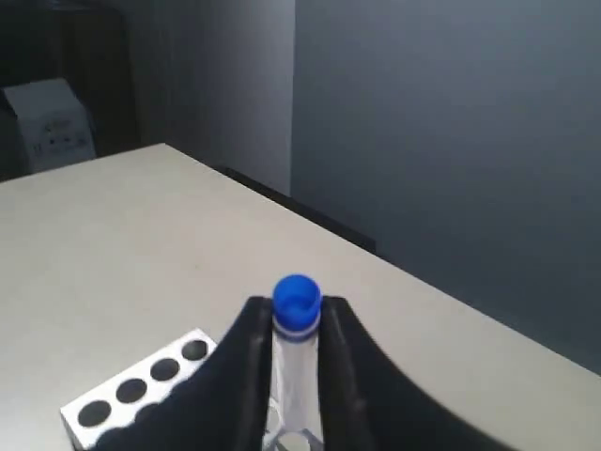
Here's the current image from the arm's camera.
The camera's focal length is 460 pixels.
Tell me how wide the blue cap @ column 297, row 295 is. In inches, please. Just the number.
0.4
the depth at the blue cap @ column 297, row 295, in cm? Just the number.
11.1
